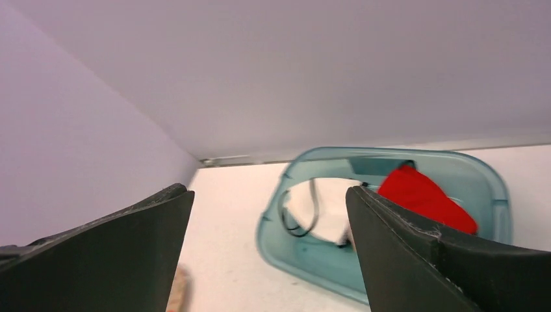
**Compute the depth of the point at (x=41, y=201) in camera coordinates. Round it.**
24 in

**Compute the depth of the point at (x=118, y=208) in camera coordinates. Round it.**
29 in

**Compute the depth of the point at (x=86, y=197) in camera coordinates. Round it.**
27 in

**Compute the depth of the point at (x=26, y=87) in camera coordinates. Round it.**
24 in

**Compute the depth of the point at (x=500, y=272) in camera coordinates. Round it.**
2 in

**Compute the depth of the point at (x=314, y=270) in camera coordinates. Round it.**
19 in

